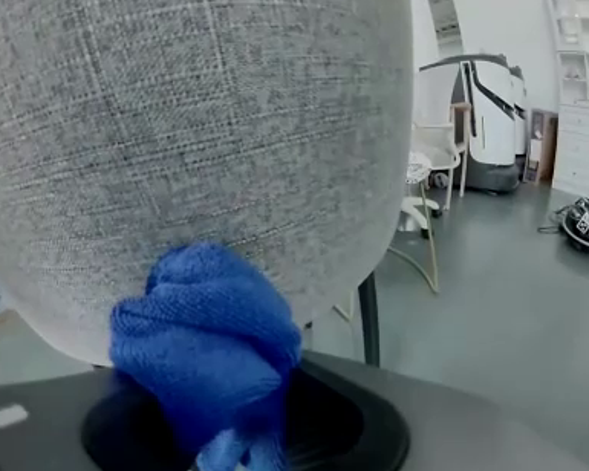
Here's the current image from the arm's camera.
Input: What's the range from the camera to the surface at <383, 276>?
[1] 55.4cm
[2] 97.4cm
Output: 2
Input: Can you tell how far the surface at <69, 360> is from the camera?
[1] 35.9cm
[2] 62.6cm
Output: 2
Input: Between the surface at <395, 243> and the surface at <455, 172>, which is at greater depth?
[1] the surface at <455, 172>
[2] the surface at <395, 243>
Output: 1
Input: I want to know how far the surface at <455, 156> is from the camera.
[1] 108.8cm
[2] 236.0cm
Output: 1
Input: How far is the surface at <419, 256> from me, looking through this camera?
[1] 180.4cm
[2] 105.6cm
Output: 2
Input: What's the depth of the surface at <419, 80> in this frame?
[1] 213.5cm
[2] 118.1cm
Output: 2
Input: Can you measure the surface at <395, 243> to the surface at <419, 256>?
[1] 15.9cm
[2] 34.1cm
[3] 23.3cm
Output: 1
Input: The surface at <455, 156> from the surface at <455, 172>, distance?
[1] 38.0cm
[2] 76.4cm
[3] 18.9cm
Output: 2
